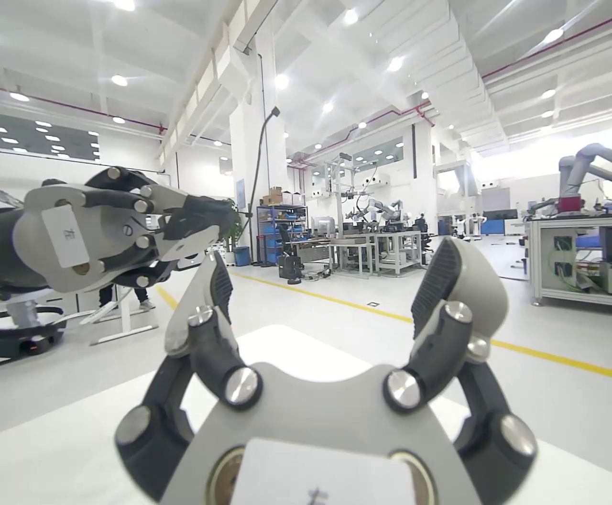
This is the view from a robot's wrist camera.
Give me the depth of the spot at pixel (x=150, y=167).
Maybe 791 centimetres.
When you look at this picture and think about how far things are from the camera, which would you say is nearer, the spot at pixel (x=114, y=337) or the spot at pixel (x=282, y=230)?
The spot at pixel (x=114, y=337) is closest.
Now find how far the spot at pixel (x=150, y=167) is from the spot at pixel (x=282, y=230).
I get 668 centimetres.
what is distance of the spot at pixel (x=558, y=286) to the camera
Depth: 225 centimetres.
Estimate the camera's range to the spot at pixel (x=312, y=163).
Approximately 914 centimetres.
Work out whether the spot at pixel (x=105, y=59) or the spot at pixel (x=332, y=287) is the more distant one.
The more distant is the spot at pixel (x=105, y=59).
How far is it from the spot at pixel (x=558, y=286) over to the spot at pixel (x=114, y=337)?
approx 453 centimetres
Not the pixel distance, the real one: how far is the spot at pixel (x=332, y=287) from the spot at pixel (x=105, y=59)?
Around 848 centimetres.
